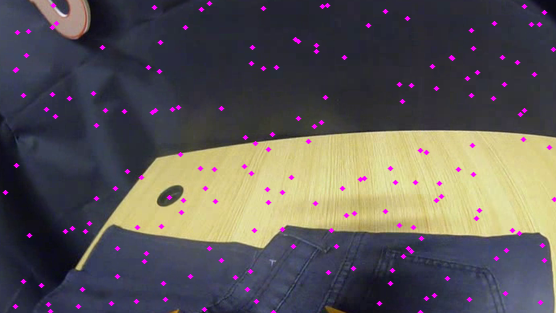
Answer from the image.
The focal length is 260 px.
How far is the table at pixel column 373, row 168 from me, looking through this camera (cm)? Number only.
33.9

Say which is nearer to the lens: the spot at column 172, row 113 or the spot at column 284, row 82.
spot at column 284, row 82

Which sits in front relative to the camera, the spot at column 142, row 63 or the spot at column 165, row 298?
spot at column 165, row 298

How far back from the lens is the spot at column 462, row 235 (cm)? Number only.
20.1

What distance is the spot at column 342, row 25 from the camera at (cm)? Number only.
28.8

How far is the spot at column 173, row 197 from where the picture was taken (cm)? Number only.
39.4

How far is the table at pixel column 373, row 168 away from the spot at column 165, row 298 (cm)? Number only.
31.8

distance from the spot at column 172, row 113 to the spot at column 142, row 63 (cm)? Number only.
12.8

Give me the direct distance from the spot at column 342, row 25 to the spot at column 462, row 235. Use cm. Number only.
30.7

